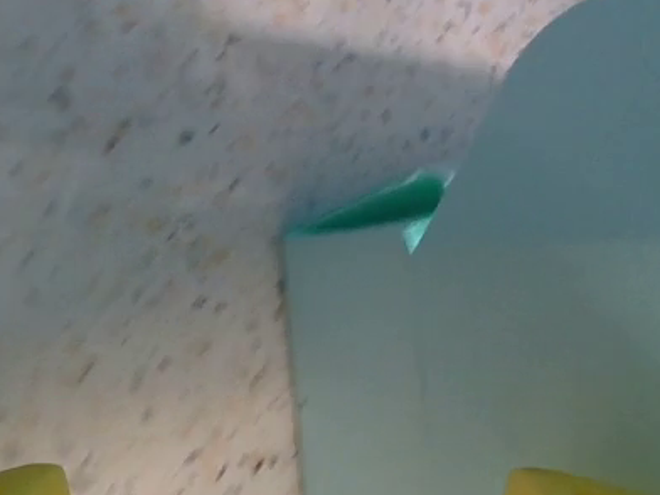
| the spot at (78, 418) depth value | 11.3 cm |
| the spot at (448, 228) z distance from camera | 11.1 cm |
| farther item, the spot at (265, 135) vs the spot at (128, 452) | the spot at (265, 135) |
| the spot at (81, 399) depth from viewpoint | 11.4 cm |
| estimated 3D distance, the spot at (265, 135) to the spot at (78, 418) | 7.0 cm |
